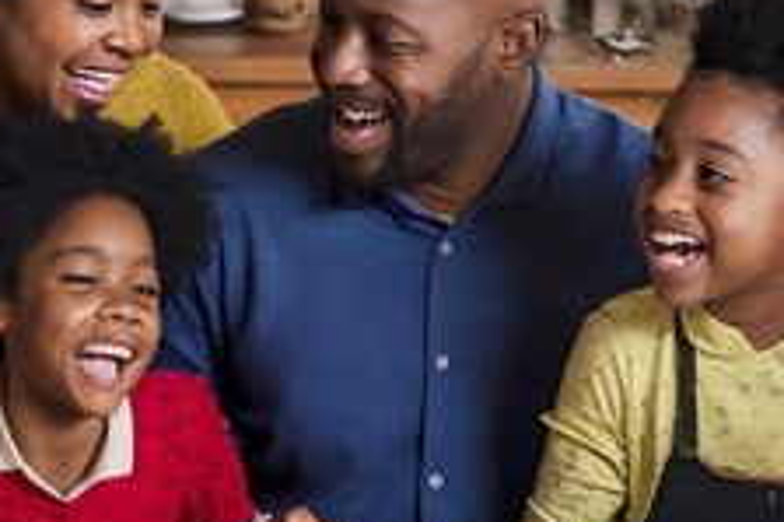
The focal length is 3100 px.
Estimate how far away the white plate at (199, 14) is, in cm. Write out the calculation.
Edge pixels: (165, 9), (243, 8)
Physical size ≈ 13.7 cm
Size in the image = √((243 − 165)² + (9 − 8)²) = 78 px
Distance = focal length × physical size / size in the image = 3100 × 13.7 / 78 = 544.5 cm
